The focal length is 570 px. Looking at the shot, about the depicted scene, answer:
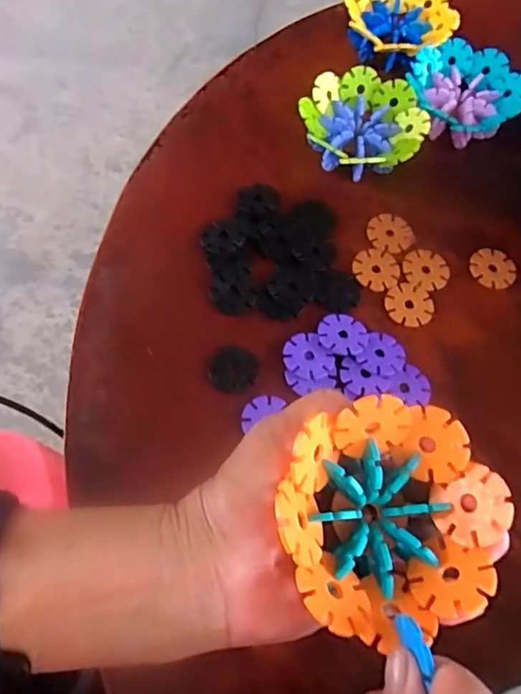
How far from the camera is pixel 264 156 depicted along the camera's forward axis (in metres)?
0.428

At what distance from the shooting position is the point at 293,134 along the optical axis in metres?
0.435

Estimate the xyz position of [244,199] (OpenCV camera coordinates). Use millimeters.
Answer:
(-12, -108, 406)

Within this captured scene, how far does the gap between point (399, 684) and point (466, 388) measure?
21.4 centimetres

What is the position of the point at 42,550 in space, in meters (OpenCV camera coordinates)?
(-0.082, 0.076, 0.213)

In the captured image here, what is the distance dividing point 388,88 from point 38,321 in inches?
27.44

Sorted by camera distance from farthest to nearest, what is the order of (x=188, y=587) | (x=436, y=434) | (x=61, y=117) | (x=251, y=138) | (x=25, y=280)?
(x=61, y=117) → (x=25, y=280) → (x=251, y=138) → (x=436, y=434) → (x=188, y=587)

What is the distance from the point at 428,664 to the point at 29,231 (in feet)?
3.220

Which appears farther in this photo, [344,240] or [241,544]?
[344,240]

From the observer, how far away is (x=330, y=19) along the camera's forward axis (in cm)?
49.1

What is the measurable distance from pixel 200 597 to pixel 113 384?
0.168m

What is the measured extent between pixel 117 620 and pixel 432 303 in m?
0.277

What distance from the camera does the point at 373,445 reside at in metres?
0.236

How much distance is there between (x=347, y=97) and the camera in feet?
1.385

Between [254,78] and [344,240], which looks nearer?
[344,240]

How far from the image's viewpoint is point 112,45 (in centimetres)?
118.5

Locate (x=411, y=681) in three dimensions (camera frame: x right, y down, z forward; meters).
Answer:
(0.049, 0.109, 0.194)

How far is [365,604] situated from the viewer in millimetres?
220

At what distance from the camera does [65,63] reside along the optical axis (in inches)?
45.48

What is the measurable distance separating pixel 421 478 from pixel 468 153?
1.001 ft

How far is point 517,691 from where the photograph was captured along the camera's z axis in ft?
0.862

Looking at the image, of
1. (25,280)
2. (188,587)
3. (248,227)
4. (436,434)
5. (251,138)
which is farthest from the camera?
(25,280)
